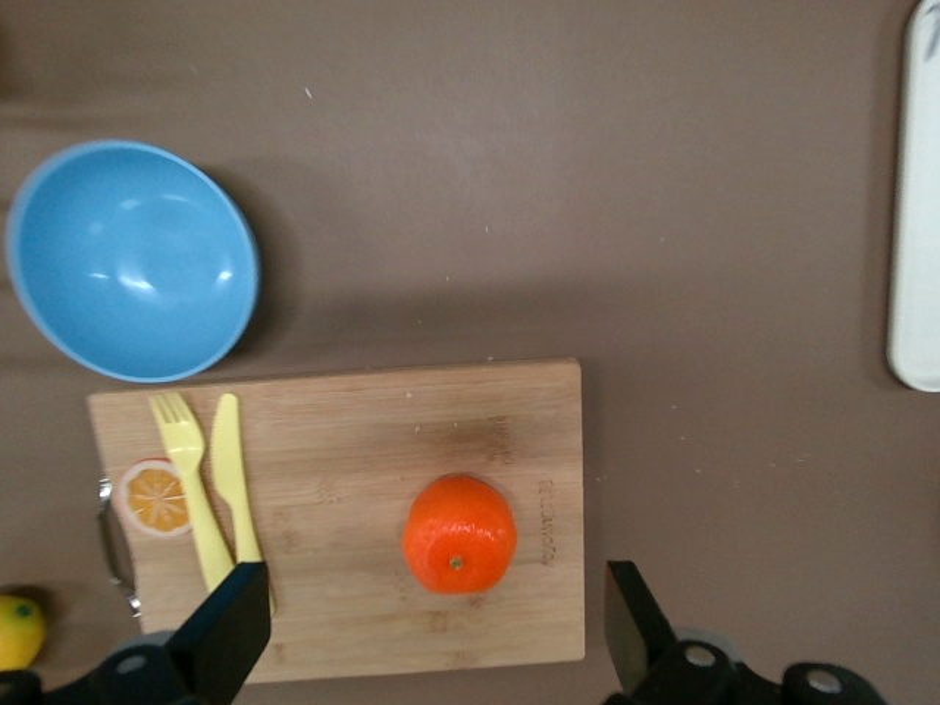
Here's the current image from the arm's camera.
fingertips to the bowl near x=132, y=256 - 29.9cm
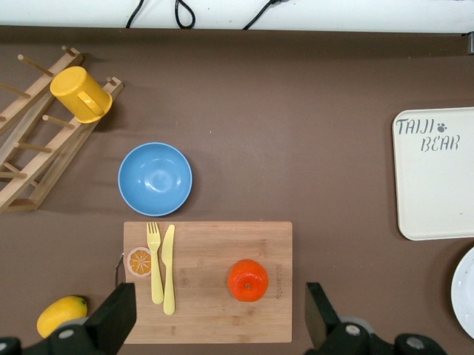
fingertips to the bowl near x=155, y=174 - 42.4cm
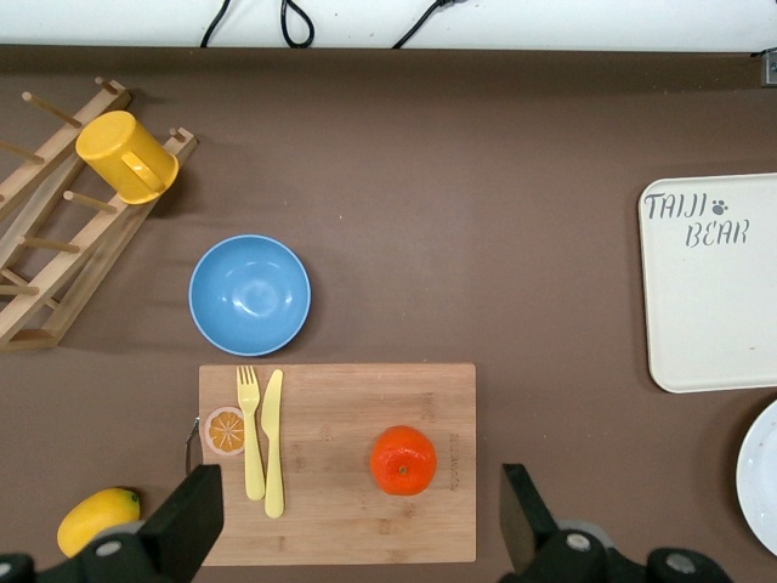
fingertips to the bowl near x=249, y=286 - 42.6cm
